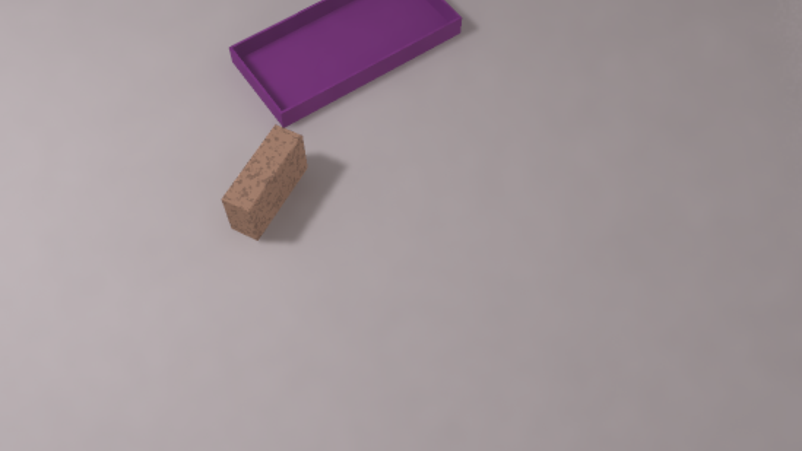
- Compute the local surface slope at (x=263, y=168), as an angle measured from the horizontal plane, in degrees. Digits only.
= 0
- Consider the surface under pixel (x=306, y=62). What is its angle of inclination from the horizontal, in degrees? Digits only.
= 0
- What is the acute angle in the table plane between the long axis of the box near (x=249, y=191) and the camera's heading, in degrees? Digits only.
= 26
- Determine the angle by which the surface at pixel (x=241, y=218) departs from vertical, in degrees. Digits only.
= 0
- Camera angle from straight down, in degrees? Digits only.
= 31
